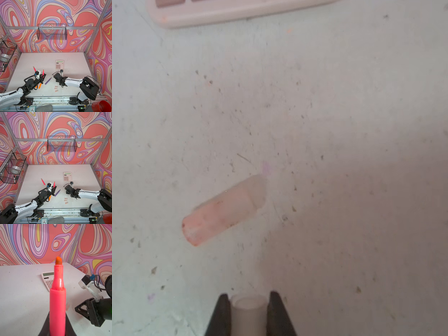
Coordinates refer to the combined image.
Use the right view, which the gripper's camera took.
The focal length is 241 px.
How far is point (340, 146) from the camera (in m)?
0.124
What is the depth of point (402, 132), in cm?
12.0
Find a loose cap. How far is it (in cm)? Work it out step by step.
Position in the image: (224, 210)
Edges: (183, 233), (266, 186)
Apparent size = sqrt((266 - 183)^2 + (233 - 186)^2) = 95 px
Real size ≈ 5.1 cm
Depth = focal length * real size / apparent size = 241 * 5.1 / 95 = 12.9 cm
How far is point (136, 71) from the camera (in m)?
0.152
